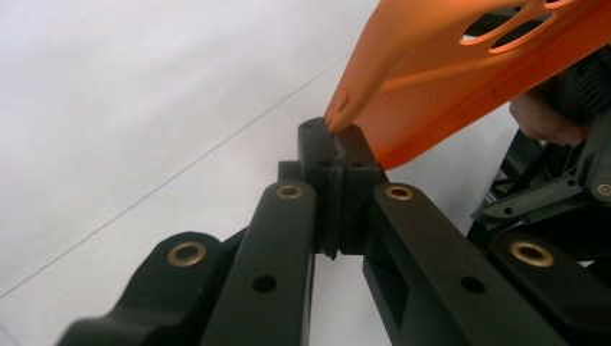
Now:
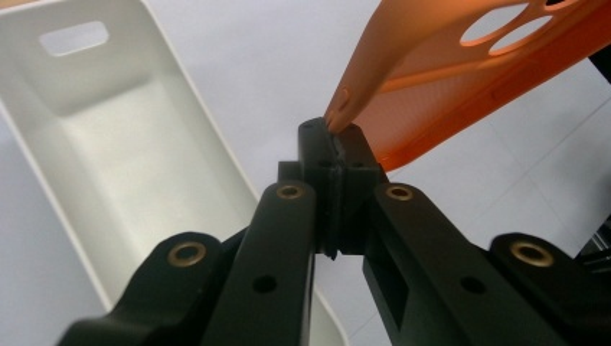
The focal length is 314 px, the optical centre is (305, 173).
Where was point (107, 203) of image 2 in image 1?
out of view
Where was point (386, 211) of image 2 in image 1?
on the gripper
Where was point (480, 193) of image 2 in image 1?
hidden
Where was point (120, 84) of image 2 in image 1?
out of view
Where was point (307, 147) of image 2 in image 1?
on the gripper
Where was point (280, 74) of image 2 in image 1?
out of view
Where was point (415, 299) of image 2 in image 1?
on the gripper
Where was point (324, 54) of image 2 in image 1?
out of view
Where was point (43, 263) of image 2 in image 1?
out of view
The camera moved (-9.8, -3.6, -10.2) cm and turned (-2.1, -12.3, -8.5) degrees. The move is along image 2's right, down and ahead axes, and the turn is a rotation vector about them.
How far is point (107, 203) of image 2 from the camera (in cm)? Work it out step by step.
Same point in image 1: out of view, so can't triangulate
Estimated depth ≈ 24.6 cm
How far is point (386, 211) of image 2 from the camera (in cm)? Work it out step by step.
Same point in image 1: it moves with the camera, so can't triangulate
Estimated depth ≈ 7.4 cm
